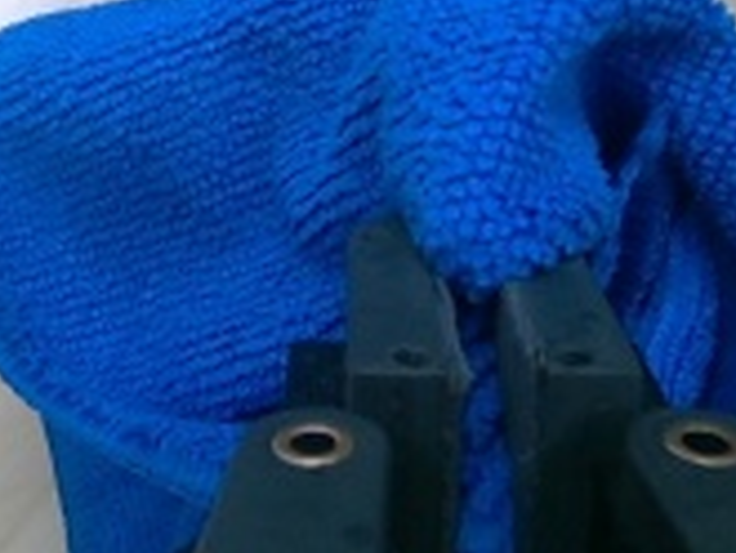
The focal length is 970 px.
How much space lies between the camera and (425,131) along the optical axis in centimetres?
9.9

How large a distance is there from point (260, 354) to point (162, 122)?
0.03 m

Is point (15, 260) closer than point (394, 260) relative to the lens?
No

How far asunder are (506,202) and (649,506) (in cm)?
3.7

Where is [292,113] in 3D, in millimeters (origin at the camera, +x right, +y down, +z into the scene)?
(-10, -21, 123)

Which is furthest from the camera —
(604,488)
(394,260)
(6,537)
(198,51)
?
(6,537)

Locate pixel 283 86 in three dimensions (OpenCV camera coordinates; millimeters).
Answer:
(-11, -24, 122)

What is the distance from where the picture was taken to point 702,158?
10.8 centimetres

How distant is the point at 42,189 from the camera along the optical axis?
0.12m

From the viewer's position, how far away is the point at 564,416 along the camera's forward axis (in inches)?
3.03

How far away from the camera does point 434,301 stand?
9.1cm

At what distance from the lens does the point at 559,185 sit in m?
0.10

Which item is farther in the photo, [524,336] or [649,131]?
[649,131]

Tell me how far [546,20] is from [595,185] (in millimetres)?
18

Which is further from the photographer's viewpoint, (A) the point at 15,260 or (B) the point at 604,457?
(A) the point at 15,260

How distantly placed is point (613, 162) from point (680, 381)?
0.03m

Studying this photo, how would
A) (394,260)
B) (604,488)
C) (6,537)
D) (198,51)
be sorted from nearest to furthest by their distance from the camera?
(604,488) → (394,260) → (198,51) → (6,537)

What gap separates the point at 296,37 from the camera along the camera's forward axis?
120 mm

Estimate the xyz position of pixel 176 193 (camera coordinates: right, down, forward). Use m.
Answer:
(-0.024, -0.010, 0.120)

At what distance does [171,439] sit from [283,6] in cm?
5.4

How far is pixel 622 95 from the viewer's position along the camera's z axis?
0.372ft

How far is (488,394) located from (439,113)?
0.03m

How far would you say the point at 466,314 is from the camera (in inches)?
3.81
